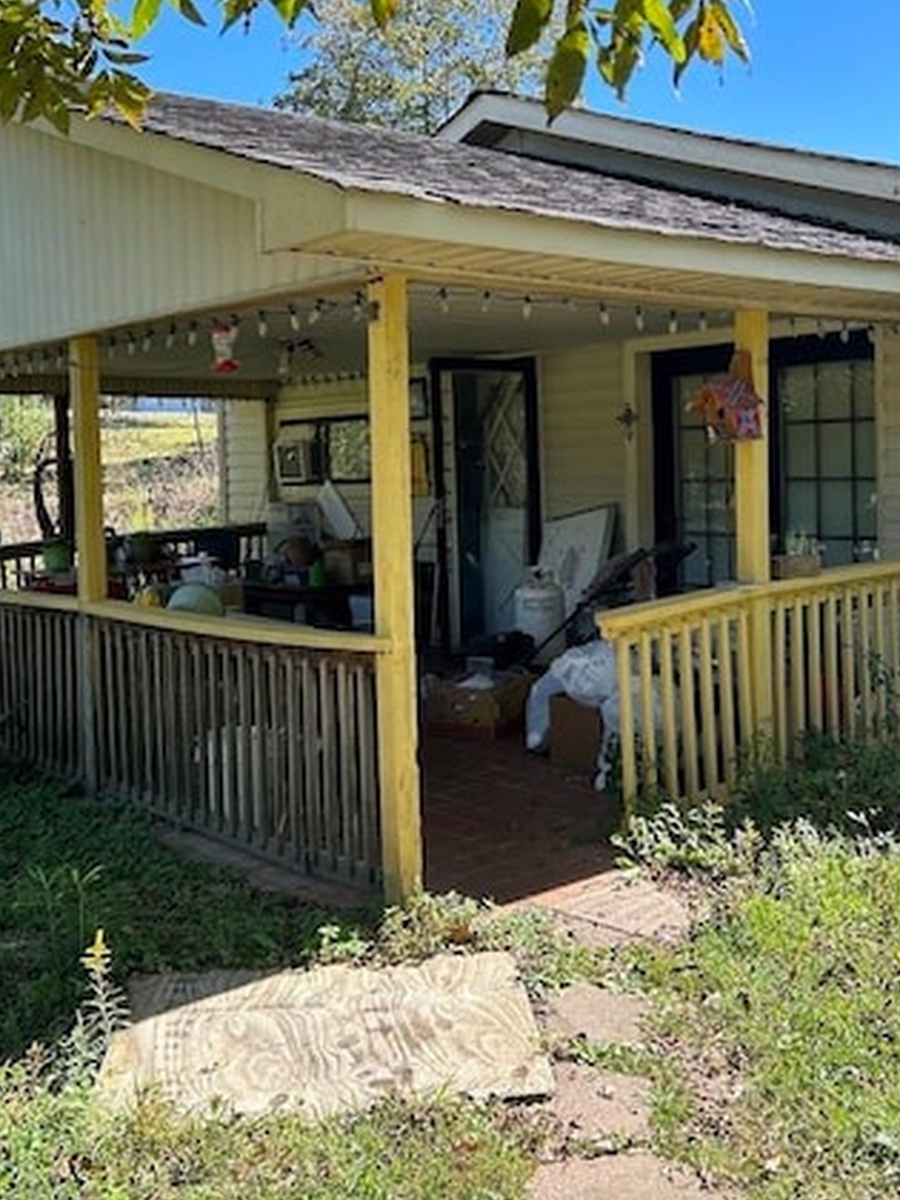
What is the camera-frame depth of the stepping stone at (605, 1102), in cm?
299.4
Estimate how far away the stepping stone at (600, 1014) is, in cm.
347.3
